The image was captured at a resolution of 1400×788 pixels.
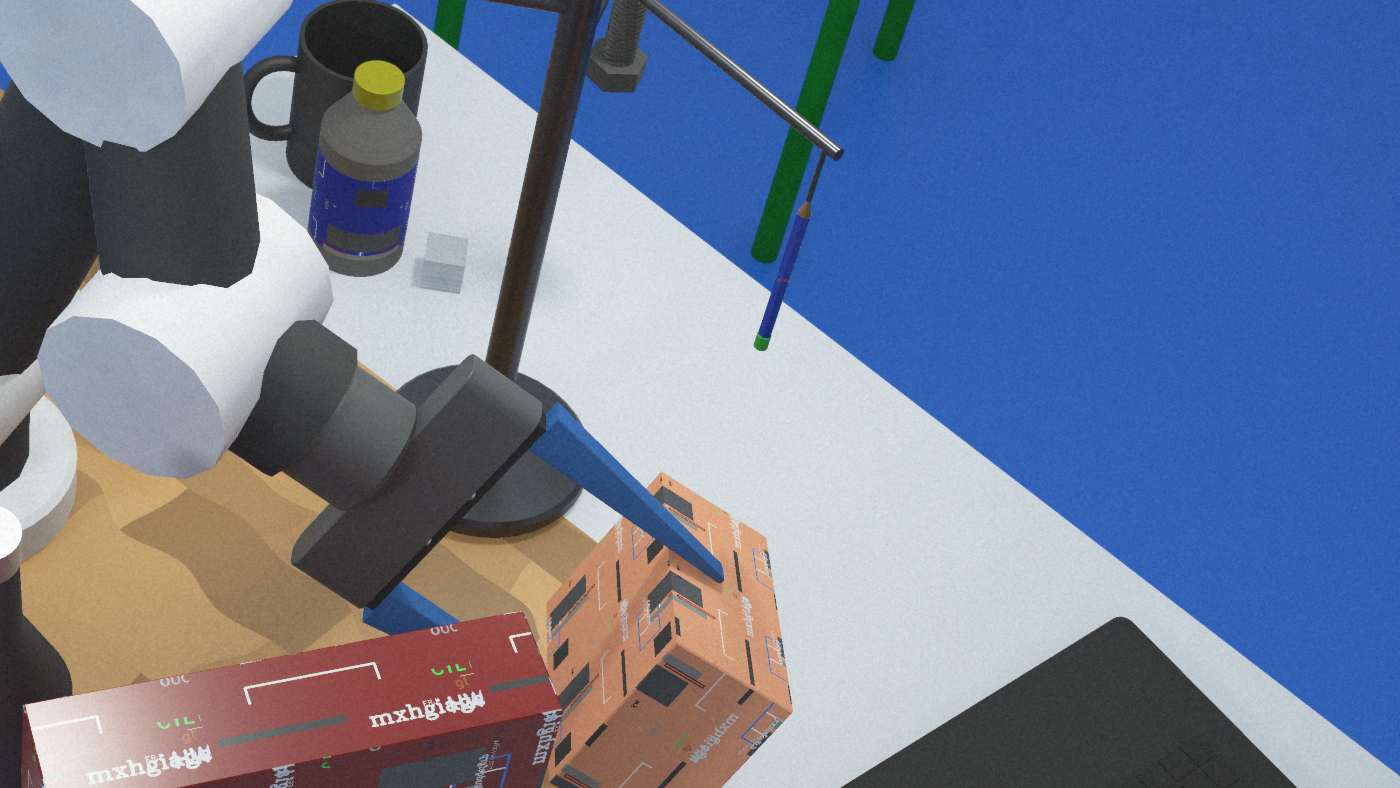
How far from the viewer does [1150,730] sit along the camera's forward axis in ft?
4.82

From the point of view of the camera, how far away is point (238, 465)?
58.04 inches

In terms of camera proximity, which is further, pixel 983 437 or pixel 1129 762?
pixel 983 437

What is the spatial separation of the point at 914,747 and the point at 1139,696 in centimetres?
15.0

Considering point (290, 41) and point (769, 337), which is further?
point (290, 41)

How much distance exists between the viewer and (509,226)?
1.65 metres

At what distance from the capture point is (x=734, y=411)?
1.58 meters

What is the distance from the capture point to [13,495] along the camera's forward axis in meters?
1.38

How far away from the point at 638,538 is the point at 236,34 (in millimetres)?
346

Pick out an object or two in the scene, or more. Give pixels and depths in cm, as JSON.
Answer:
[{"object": "bottle", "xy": [365, 174], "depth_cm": 152.8}, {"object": "pencil", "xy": [783, 277], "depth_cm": 122.1}]

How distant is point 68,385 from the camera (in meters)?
1.15

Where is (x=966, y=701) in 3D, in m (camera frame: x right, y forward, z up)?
(0.155, 1.470, -0.179)

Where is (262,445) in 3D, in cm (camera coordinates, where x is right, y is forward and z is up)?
(-20.2, 116.7, -2.4)

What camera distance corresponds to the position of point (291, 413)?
45.67 inches

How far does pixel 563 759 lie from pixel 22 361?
350 millimetres

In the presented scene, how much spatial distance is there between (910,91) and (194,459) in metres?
1.77

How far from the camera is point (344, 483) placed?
118.5 centimetres
